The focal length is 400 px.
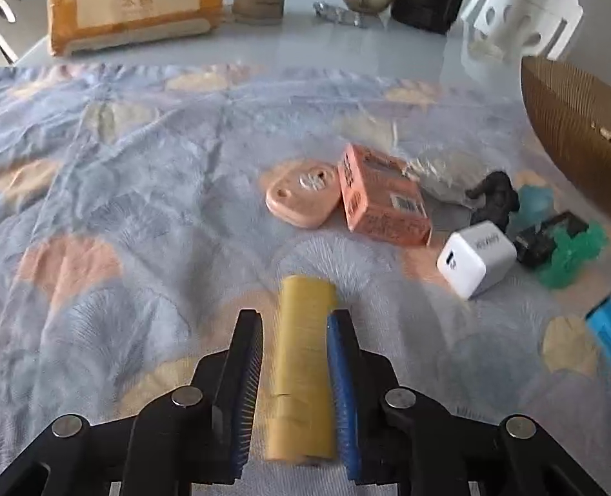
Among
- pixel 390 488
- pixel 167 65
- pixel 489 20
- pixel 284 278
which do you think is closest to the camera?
pixel 390 488

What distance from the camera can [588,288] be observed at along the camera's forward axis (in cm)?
20.7

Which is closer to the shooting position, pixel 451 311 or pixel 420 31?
pixel 451 311

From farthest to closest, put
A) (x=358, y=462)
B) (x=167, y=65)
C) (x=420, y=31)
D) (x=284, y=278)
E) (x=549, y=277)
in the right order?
(x=420, y=31)
(x=167, y=65)
(x=549, y=277)
(x=284, y=278)
(x=358, y=462)

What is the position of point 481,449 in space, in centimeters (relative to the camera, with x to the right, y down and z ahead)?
(3.5, 4.0, 6.5)

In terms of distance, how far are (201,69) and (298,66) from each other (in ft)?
0.314

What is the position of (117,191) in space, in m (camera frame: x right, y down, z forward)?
(-0.102, -0.029, 0.196)

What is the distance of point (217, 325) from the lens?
0.156m

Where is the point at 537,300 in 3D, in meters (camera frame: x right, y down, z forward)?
(0.130, 0.031, 0.194)

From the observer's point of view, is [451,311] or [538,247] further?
[538,247]

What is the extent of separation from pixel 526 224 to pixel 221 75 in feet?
0.872

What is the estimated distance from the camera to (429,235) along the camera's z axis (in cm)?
20.1

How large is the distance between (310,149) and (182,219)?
4.02 inches

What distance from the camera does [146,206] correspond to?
0.635 ft

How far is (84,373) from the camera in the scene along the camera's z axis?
128 millimetres

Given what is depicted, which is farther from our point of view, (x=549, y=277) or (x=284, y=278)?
(x=549, y=277)

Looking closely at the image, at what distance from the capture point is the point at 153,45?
0.352 m

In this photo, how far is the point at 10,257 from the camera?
0.154 metres

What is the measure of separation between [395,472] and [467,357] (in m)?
0.113

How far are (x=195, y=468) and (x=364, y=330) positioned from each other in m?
0.112

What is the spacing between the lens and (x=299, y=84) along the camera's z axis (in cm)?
32.0

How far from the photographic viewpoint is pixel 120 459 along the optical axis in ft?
0.209

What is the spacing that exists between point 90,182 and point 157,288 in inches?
3.40
